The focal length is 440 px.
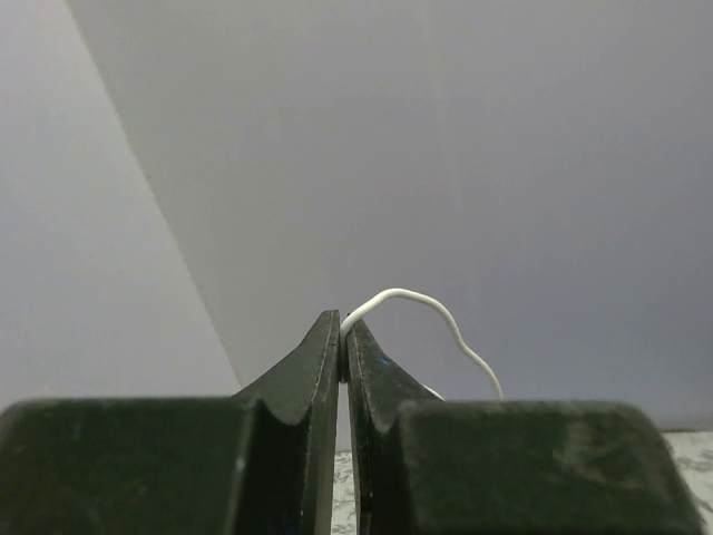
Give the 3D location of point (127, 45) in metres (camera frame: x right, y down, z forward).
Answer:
(-0.254, -0.261, 0.498)

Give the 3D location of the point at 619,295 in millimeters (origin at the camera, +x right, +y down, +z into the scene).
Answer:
(337, 30, 536)

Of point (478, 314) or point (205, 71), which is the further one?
point (478, 314)

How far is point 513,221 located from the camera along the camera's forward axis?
51.8 centimetres

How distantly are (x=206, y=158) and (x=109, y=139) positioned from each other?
0.113m

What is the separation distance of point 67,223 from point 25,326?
0.377 feet

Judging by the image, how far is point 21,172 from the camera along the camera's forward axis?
1.355 feet

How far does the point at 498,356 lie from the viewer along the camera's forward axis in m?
0.601

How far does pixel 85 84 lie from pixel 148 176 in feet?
0.404

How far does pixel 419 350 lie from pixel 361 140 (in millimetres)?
297

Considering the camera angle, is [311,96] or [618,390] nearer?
[311,96]

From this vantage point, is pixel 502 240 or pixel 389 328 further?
pixel 389 328

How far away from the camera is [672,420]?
60.1cm

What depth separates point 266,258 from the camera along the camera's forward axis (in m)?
0.593

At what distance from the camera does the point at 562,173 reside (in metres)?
0.487

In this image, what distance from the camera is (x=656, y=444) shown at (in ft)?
0.108

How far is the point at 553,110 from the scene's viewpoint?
0.463m
